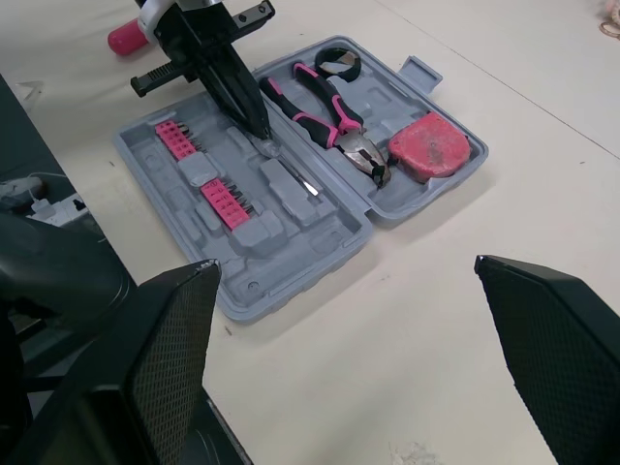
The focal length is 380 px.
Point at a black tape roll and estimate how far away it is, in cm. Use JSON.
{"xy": [336, 53], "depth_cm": 37.9}
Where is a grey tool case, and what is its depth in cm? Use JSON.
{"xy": [300, 234], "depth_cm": 27.3}
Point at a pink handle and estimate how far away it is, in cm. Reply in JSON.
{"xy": [126, 39], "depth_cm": 37.7}
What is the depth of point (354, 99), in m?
0.35
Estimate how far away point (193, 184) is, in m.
0.28
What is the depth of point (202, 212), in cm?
27.4
